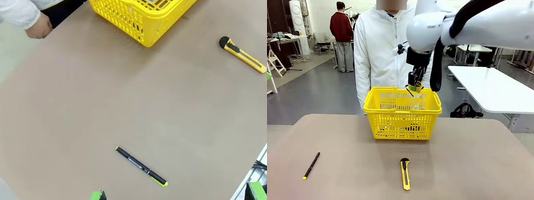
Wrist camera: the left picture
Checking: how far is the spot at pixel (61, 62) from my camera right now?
58.9 cm
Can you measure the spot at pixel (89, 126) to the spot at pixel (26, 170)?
18.0 cm
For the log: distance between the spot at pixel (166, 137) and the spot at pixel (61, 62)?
30.9 cm
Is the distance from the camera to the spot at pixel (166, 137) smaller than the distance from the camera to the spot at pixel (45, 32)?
yes
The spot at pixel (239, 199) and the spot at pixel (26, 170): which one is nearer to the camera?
the spot at pixel (26, 170)
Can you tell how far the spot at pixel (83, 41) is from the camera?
60.6 cm
